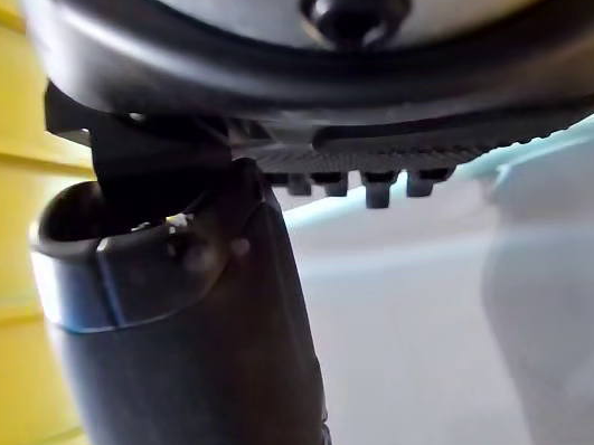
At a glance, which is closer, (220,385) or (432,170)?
(220,385)

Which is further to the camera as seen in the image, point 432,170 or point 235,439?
point 432,170

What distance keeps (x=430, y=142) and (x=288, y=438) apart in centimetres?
7.2

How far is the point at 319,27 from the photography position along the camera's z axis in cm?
5.0

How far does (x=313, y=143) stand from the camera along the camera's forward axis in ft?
0.247

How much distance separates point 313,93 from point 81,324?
0.180ft

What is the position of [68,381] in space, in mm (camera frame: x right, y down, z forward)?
(-42, 30, 66)

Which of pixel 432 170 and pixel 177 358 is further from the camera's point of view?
pixel 432 170

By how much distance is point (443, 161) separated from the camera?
85mm

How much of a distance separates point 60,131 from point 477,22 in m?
0.078

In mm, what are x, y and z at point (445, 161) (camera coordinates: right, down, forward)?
(38, -16, 85)

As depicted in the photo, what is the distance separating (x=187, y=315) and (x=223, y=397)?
0.018 metres

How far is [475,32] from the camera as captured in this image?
0.163 feet

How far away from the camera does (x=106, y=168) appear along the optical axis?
0.219 feet

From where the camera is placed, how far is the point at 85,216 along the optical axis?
68 mm

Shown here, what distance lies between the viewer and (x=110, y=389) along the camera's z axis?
0.063 metres

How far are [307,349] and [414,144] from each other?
0.055m

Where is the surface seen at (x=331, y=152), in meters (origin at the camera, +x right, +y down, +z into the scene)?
(0.008, -0.017, 0.081)

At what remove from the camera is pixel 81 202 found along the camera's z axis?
0.225ft

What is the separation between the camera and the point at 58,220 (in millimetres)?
66
